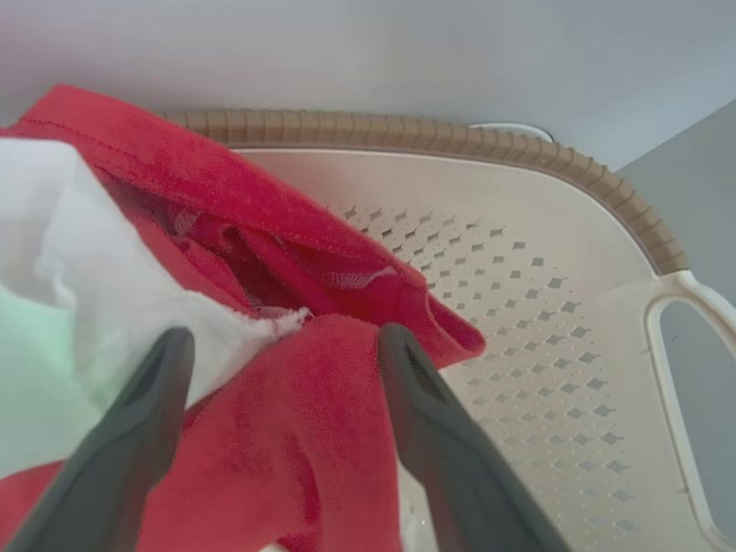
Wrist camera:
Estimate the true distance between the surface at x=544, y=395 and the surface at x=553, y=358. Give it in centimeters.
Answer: 2.1 centimeters.
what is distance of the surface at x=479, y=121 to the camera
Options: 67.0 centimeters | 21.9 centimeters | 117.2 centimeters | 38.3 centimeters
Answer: 21.9 centimeters
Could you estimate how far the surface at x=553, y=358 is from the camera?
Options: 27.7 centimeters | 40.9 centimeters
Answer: 27.7 centimeters
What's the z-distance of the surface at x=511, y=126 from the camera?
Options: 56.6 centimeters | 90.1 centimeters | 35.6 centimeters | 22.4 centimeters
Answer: 22.4 centimeters
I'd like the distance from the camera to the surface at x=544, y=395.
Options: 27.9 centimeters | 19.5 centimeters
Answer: 27.9 centimeters
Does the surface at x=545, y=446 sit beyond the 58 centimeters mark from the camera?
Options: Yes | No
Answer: No
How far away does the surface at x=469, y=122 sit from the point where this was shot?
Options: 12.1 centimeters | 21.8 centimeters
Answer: 21.8 centimeters
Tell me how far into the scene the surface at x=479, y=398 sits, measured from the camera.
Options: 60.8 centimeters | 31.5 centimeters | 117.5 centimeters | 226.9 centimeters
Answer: 31.5 centimeters
